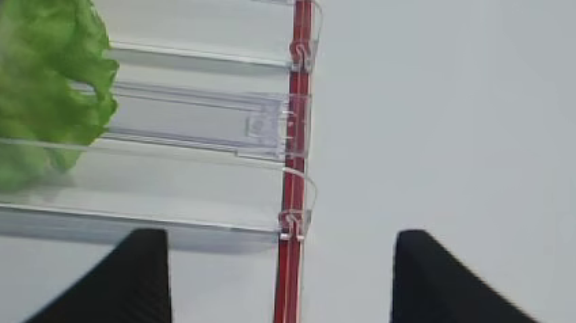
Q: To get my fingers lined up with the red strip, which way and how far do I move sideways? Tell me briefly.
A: That's 0.2 cm right.
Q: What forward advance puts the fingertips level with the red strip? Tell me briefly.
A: I'd say 14.1 cm.
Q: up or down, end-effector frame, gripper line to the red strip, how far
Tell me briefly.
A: Jog 11.4 cm down.
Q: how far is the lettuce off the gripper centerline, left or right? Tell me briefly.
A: It's 11.3 cm left.
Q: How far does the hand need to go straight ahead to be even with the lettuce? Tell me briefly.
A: 16.8 cm forward.
